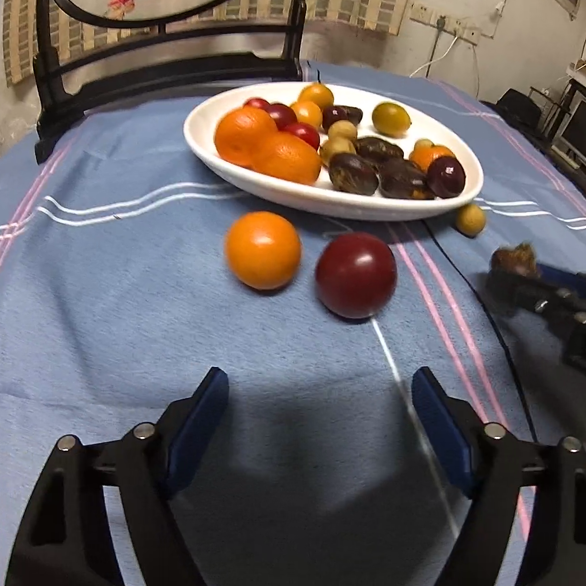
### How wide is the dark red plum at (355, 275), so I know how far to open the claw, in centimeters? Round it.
4 centimeters

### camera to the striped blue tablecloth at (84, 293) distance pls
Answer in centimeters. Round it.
13 centimeters

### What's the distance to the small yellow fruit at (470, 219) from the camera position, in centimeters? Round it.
19 centimeters

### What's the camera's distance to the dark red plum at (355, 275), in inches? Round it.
5 inches

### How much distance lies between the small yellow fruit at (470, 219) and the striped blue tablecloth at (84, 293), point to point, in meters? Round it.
0.26 meters

